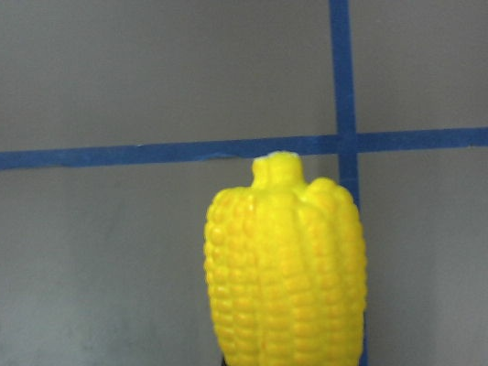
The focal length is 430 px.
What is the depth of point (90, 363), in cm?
22.8
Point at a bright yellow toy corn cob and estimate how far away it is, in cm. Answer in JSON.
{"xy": [285, 255], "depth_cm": 11.9}
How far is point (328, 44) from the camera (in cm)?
21.4
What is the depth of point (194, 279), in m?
0.224
